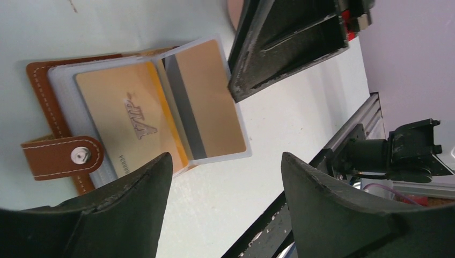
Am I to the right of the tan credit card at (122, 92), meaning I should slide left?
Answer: Yes.
